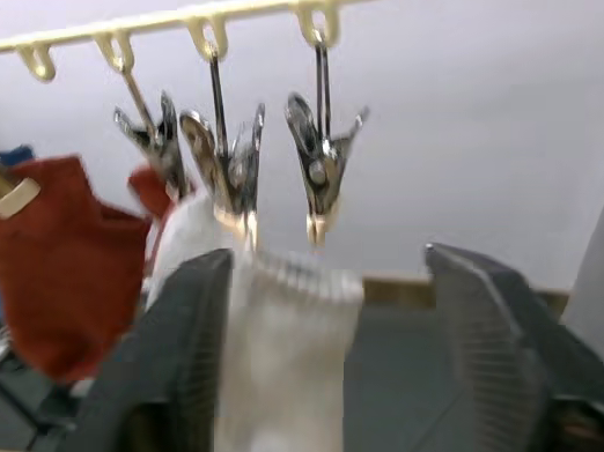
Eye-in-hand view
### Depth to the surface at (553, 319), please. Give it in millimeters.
74 millimeters.

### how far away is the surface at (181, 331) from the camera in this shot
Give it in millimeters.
69 millimeters.

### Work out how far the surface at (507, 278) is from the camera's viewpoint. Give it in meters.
0.083 meters.

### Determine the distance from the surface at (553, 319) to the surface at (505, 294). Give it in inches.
0.3 inches.

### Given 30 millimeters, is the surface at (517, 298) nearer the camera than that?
No.

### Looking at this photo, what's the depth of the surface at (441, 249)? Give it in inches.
4.0 inches.

